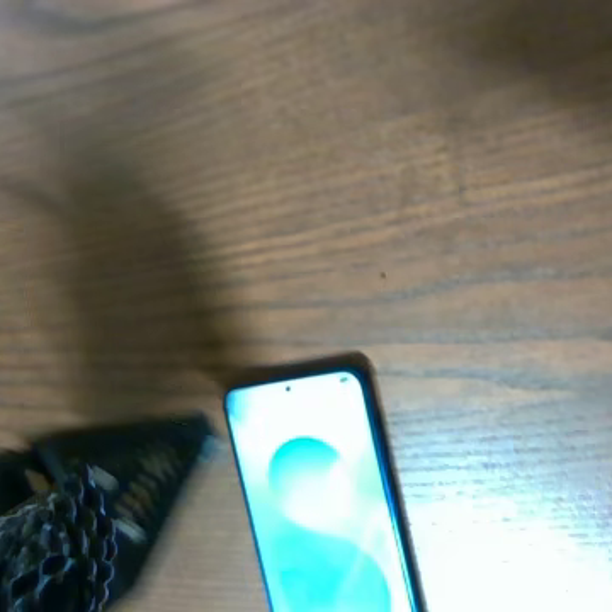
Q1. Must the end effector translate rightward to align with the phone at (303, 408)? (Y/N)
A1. N

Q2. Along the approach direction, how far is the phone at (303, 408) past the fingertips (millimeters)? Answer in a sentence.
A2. The forward distance from the fingertips along the gripper's axis to the phone at (303, 408) is 139 millimeters.

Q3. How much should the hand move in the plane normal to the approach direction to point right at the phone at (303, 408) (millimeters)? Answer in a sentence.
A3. Aligning the claw with the phone at (303, 408) in the tool frame takes 20 millimeters to the left and 79 millimeters down.

